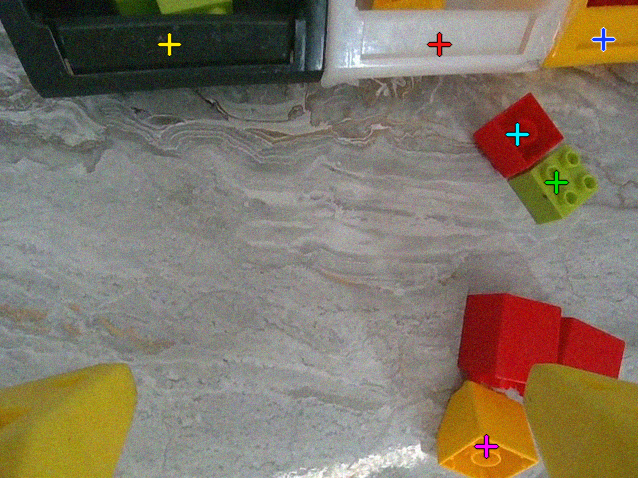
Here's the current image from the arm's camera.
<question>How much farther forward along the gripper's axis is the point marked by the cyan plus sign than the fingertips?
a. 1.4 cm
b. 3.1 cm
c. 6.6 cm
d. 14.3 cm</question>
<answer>d. 14.3 cm</answer>
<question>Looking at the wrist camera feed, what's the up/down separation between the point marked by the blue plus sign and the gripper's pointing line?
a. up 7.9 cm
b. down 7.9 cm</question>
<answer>a. up 7.9 cm</answer>
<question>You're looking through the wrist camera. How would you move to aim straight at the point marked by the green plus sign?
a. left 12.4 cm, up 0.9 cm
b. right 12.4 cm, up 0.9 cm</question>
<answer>b. right 12.4 cm, up 0.9 cm</answer>
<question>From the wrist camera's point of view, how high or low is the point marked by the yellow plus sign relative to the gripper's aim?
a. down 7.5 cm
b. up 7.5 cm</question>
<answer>b. up 7.5 cm</answer>
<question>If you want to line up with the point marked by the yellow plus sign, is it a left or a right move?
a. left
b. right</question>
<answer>a. left</answer>
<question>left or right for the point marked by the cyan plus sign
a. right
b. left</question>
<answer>a. right</answer>
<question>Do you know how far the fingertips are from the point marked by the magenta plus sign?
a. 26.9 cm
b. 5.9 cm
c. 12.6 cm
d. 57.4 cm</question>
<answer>c. 12.6 cm</answer>
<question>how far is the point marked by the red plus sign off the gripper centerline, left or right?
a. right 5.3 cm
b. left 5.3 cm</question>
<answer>a. right 5.3 cm</answer>
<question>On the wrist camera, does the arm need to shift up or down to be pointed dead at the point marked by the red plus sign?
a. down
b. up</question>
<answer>b. up</answer>
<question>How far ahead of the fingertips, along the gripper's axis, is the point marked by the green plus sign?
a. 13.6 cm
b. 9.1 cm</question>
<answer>a. 13.6 cm</answer>
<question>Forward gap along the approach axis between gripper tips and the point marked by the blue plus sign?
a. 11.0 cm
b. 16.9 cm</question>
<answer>b. 16.9 cm</answer>
